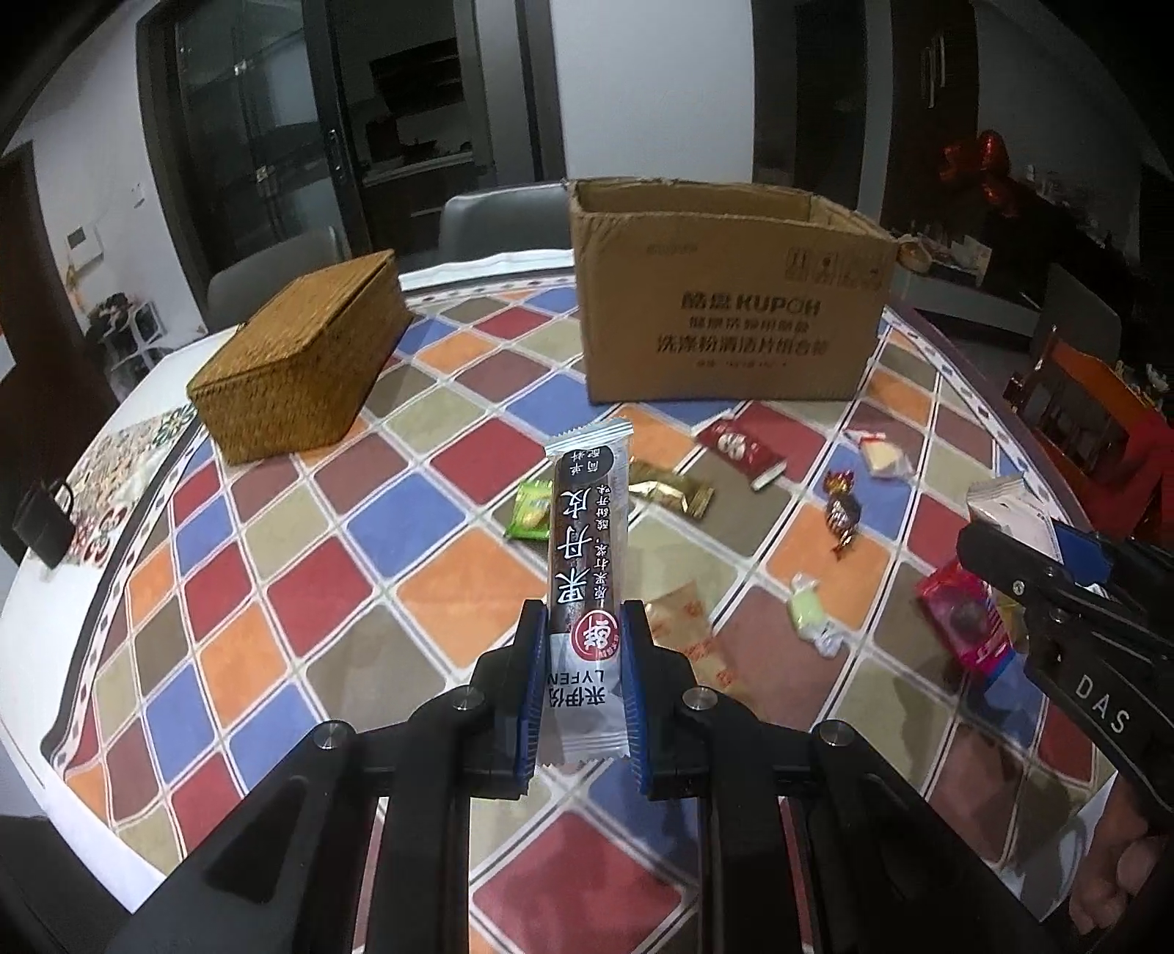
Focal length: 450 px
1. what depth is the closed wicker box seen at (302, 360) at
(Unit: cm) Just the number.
28.9
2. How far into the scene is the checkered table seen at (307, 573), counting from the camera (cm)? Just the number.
25.8
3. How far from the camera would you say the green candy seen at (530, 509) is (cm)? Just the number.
26.4
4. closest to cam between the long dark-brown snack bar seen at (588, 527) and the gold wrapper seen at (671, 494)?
long dark-brown snack bar
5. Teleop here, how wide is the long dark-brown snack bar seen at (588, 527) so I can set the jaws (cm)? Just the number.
2.0
